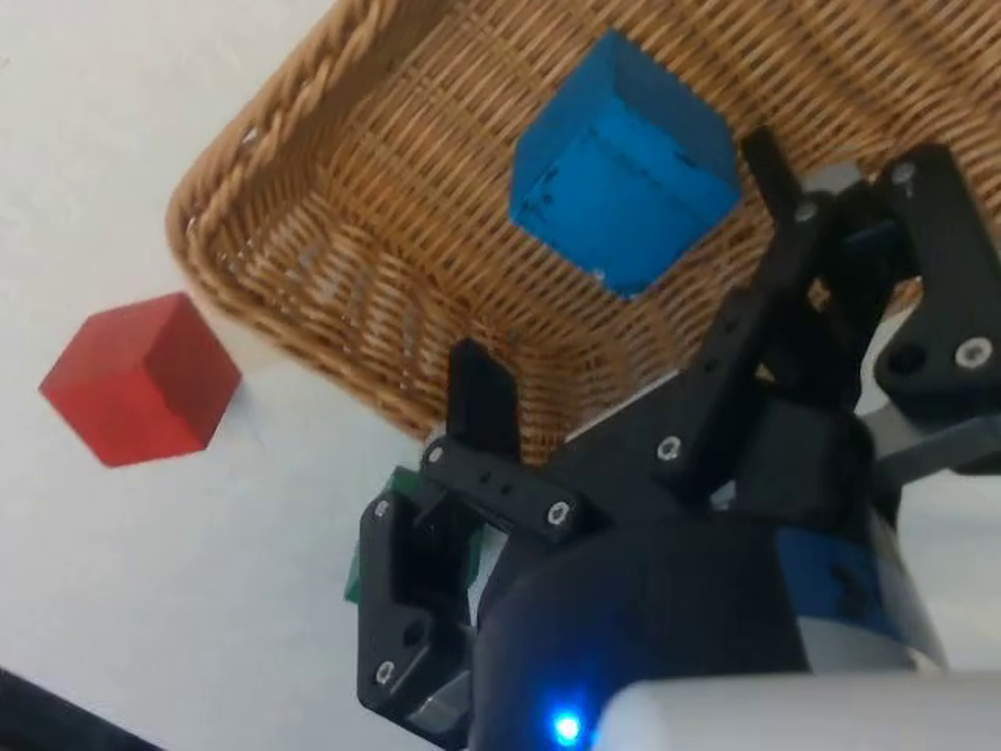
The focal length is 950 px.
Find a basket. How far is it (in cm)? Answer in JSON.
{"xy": [341, 222], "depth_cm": 35.0}
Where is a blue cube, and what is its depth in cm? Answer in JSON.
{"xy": [627, 160], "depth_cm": 26.7}
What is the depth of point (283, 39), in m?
0.326
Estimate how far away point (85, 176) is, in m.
0.369
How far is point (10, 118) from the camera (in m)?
0.355
